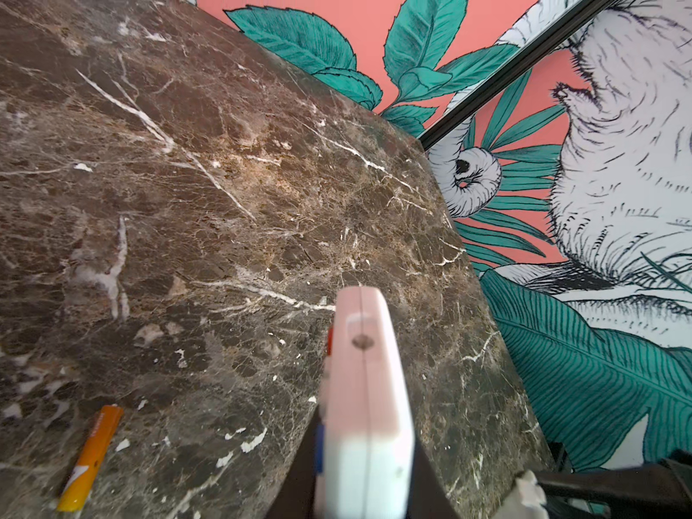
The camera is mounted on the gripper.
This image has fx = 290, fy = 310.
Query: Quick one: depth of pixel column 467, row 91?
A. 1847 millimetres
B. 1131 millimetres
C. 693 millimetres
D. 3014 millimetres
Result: C
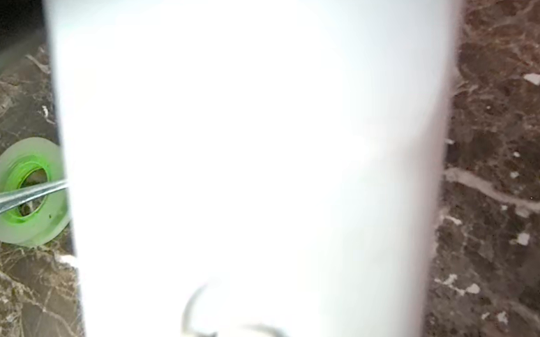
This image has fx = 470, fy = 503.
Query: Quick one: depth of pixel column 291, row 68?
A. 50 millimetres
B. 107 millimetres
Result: A
